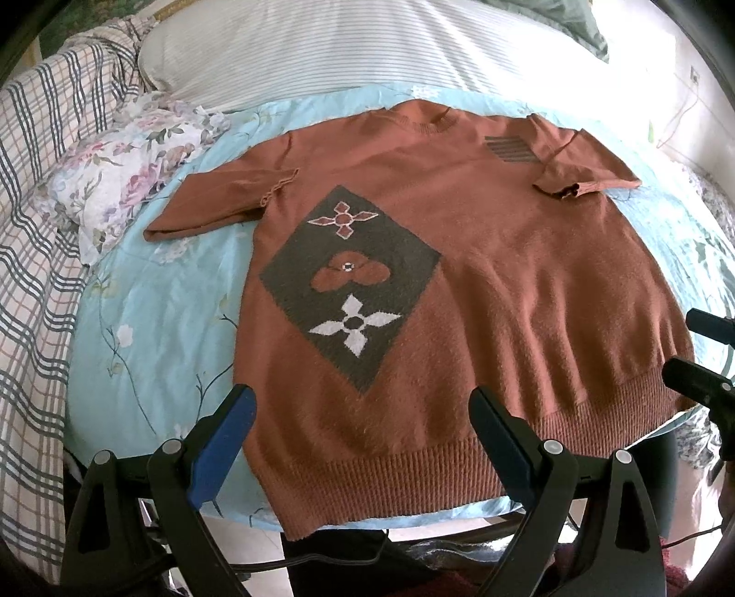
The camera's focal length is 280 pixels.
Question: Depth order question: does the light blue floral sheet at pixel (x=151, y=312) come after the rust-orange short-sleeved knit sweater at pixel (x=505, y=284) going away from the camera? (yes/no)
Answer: Yes.

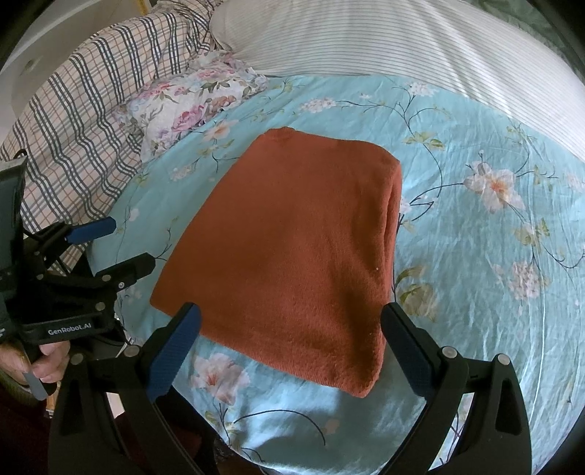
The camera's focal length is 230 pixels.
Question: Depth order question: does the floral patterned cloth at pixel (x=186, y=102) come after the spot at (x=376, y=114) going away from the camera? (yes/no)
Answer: Yes.

